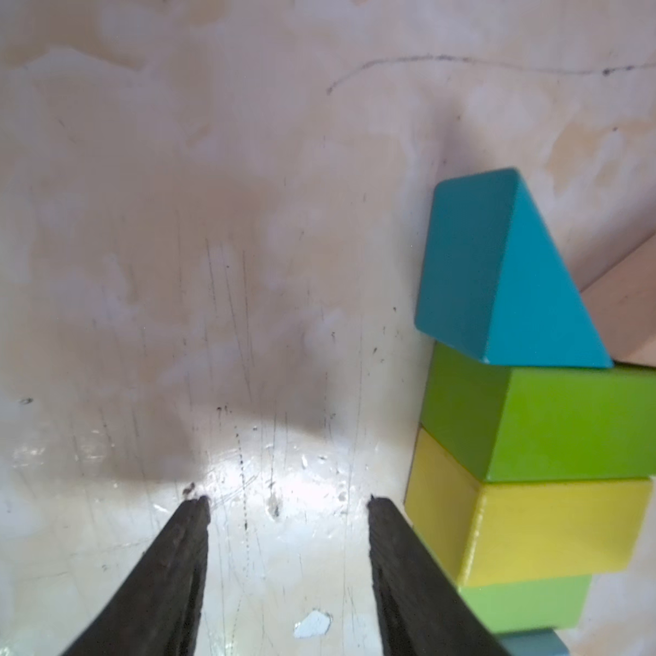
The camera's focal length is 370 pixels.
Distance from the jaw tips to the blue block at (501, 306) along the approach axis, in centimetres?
The blue block at (501, 306): 1.3 cm.

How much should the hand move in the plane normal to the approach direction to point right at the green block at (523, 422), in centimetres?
The gripper should go 6.0 cm right and 2.5 cm up.

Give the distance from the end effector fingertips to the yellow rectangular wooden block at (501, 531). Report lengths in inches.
Around 2.3 in, I'd say.

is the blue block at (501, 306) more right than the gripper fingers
Yes.

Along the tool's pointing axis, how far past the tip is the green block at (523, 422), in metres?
About 0.008 m along the axis.

